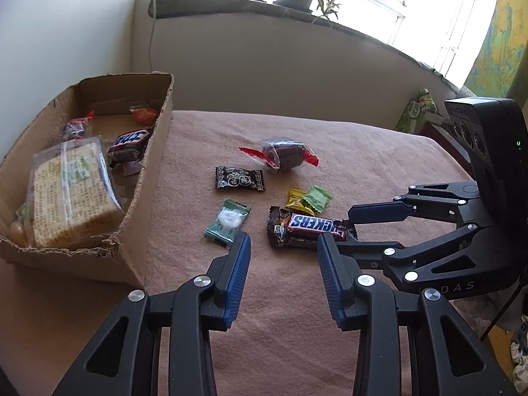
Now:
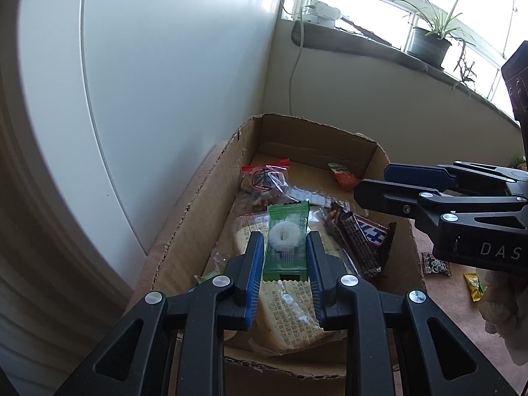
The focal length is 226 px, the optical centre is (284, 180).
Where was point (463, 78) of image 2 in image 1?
[325, 12]
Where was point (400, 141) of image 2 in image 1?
[271, 87]
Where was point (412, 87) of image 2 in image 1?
[274, 32]
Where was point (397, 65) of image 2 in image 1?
[257, 14]
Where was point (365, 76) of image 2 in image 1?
[222, 31]
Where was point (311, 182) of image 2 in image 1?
[117, 127]
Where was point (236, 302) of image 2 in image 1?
on the gripper
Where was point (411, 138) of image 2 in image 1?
[283, 83]
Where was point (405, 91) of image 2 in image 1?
[267, 38]
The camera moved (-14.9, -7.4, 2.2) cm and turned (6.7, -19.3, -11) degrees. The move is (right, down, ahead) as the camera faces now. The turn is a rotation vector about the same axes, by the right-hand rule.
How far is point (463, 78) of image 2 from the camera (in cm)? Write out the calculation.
In image 1: (325, 12)
Lens distortion: too large to triangulate
Estimated depth ≈ 42.8 cm
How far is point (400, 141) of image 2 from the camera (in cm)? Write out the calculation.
In image 1: (271, 87)
Lens distortion: too large to triangulate
Estimated depth ≈ 70.3 cm
